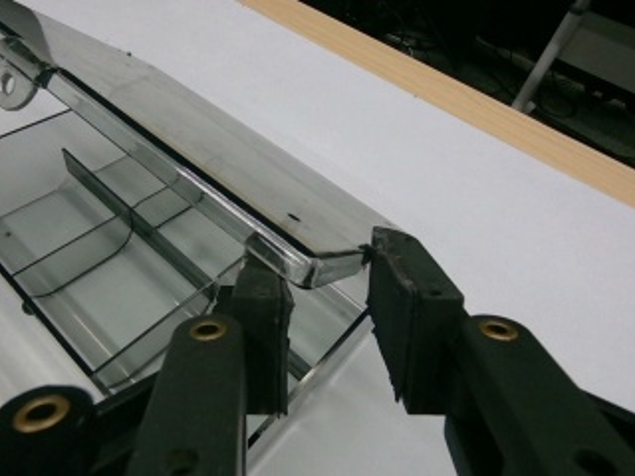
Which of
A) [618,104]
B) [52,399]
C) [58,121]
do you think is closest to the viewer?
[52,399]

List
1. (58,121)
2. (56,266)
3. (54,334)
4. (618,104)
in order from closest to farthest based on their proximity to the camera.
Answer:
(54,334) < (56,266) < (58,121) < (618,104)

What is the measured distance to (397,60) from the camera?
0.442 m

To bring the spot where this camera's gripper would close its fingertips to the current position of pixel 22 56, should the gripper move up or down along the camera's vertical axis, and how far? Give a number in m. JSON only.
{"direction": "up", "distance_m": 0.059}

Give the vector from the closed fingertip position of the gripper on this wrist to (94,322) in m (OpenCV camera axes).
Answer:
(-0.105, 0.031, 0.079)

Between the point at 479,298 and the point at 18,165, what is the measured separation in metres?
0.251

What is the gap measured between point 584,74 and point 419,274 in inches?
80.29

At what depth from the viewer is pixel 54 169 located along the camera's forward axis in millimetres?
227

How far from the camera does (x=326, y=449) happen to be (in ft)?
0.581

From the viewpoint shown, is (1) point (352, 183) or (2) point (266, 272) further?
(1) point (352, 183)

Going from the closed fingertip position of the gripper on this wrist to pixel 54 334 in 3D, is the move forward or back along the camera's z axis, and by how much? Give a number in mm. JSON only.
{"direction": "forward", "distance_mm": 28}

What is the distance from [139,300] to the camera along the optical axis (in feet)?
0.663

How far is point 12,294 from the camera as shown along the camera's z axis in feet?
0.632

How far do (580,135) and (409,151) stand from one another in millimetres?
1536

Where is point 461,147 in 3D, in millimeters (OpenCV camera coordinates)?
(107, -67, 328)

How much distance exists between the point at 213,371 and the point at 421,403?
40mm

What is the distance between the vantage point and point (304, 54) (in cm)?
38.0

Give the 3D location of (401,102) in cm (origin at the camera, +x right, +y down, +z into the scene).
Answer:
(6.8, -11.1, 35.5)

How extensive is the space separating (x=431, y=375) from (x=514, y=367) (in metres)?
0.019

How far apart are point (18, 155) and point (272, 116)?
0.167 meters

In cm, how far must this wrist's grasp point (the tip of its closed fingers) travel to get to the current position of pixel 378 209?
16.5

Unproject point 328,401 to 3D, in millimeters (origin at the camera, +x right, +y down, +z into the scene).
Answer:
(5, 72, 189)

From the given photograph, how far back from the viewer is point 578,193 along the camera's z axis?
313 millimetres

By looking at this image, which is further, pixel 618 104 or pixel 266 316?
pixel 618 104

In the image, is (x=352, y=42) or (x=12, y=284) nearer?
(x=12, y=284)

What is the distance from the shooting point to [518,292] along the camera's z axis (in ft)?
0.812

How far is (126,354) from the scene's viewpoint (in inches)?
6.36
